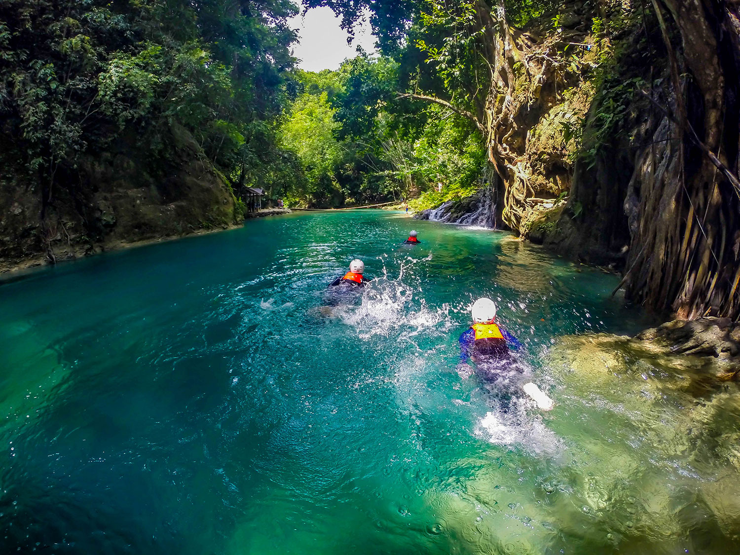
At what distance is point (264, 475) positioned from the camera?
3.46 meters

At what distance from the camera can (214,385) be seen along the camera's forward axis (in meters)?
5.02

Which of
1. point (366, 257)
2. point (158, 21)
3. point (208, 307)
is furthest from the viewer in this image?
point (158, 21)

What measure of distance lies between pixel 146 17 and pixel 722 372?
71.3 ft

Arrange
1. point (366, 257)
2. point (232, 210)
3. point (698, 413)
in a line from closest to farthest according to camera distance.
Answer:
point (698, 413) < point (366, 257) < point (232, 210)

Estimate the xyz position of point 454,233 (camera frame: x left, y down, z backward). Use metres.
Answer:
(-4.21, -2.22, -19.19)

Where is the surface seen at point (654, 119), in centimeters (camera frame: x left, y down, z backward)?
(-591, -328, -797)

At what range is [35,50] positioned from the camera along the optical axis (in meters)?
12.8

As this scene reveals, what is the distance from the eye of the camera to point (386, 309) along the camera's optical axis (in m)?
7.42

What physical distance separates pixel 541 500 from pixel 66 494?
3.97 m

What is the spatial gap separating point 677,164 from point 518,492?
5949mm

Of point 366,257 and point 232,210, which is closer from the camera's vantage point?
point 366,257

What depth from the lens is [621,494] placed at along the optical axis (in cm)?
309

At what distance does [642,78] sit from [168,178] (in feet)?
62.5

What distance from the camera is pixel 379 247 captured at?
51.3 feet

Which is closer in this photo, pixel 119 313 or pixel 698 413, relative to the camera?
pixel 698 413

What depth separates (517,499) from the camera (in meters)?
3.10

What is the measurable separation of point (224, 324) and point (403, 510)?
5.15 m

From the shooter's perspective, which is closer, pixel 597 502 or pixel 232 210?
pixel 597 502

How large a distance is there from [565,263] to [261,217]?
83.4ft

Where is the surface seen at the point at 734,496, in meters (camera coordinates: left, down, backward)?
(-2.80, 1.69, -2.95)

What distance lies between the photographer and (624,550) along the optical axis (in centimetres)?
263

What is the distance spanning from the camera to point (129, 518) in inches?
120
